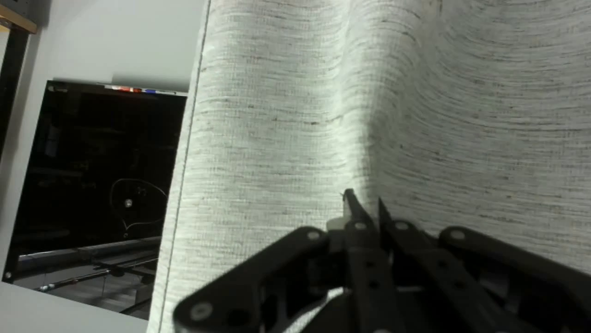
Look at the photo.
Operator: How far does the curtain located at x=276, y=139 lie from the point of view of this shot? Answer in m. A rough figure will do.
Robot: 0.19 m
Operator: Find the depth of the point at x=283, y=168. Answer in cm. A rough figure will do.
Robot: 18 cm
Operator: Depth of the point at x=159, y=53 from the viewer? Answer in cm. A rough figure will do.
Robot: 145 cm
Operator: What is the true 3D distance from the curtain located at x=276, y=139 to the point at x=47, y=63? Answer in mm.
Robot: 1842 mm
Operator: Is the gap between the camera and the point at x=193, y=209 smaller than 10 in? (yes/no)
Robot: Yes
